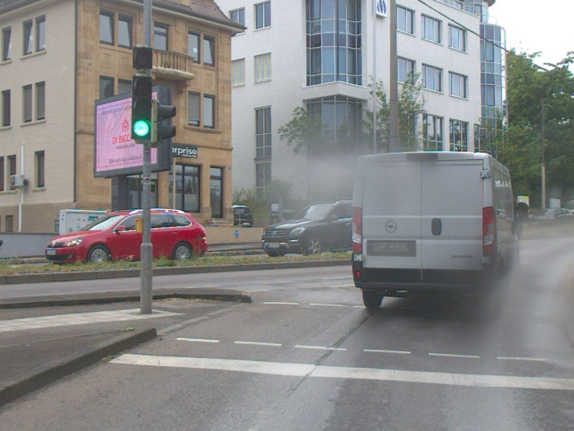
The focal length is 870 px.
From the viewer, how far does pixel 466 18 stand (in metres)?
66.6

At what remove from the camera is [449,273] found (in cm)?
1162

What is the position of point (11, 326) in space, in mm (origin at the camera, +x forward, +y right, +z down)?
(9924, -3137, 1203)

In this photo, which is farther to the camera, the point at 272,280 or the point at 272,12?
the point at 272,12

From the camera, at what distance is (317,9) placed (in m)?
57.1

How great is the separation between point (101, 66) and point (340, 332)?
33756 millimetres

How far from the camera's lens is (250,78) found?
196 ft

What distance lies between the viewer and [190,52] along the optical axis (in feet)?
165

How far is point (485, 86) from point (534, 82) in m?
10.4

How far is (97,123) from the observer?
4138 cm

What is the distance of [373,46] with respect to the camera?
57.3 metres

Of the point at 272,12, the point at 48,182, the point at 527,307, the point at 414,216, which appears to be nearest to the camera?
the point at 414,216

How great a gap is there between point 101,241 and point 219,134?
25.5 m

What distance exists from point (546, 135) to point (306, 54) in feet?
95.5

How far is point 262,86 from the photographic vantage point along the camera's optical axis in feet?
193

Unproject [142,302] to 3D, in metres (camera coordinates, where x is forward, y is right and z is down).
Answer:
(12.55, -2.08, 1.20)

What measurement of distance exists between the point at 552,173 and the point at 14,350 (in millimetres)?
67879

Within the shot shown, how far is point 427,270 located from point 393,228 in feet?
2.31

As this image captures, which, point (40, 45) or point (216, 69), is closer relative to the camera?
point (40, 45)

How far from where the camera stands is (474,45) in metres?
67.6

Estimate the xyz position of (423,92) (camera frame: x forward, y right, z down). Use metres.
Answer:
(61.77, 9.67, -8.30)

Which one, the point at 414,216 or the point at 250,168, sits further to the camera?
the point at 250,168

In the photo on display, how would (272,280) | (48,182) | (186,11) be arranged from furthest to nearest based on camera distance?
1. (186,11)
2. (48,182)
3. (272,280)
